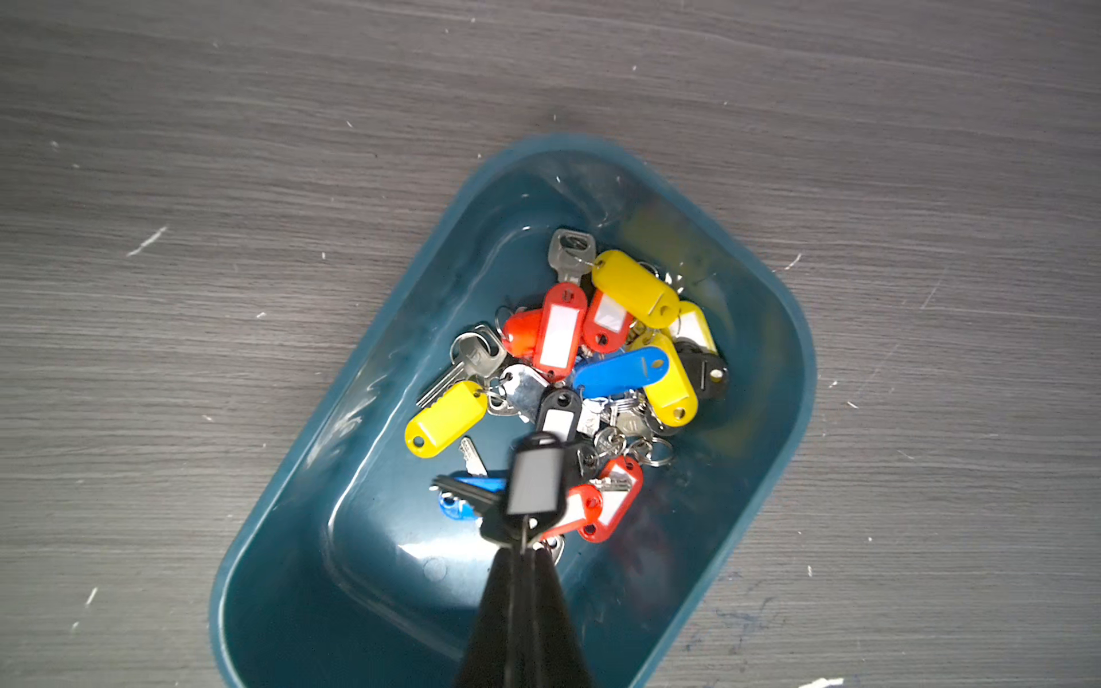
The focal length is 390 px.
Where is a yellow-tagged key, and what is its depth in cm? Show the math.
Pixel: (441, 423)
Edges: (409, 448), (483, 391)
Span in pixels = sqrt((483 - 409)^2 + (448 - 391)^2) = 93 px
True span: about 4.8 cm
Distance = focal length * true span / span in pixels = 390 * 4.8 / 93 = 20.1 cm
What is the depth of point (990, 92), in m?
0.220
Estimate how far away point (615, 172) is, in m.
0.149
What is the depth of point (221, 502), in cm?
20.6
